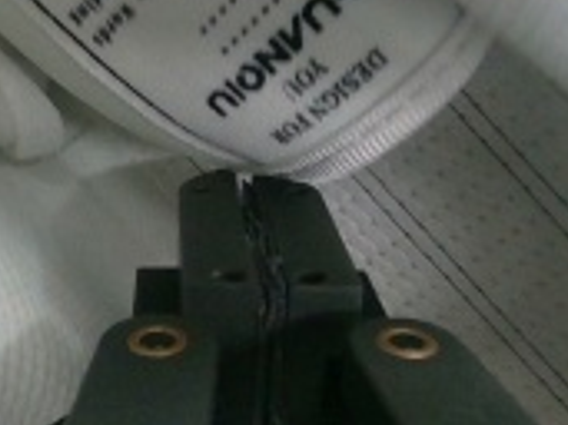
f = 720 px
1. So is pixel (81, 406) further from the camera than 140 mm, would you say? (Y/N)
N
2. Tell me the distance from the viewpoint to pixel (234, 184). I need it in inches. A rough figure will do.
5 in
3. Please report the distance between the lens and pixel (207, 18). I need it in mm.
117 mm
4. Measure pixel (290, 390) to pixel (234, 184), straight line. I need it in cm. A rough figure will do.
4 cm
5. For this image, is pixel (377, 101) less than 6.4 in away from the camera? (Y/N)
Y
